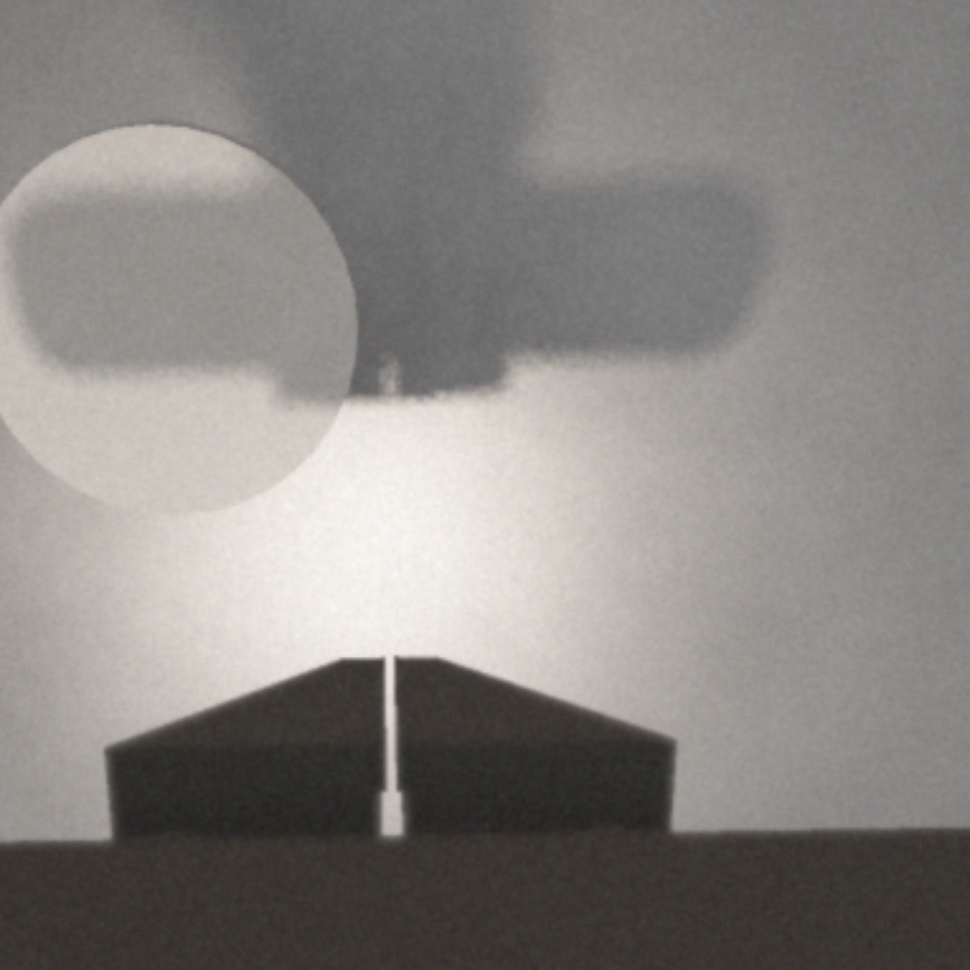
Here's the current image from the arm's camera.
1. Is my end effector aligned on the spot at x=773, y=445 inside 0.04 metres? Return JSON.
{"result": false}
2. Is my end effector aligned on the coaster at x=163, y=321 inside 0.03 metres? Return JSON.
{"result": false}
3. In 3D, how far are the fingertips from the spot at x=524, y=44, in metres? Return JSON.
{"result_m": 0.144}
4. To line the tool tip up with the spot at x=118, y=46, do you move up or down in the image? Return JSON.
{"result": "up"}
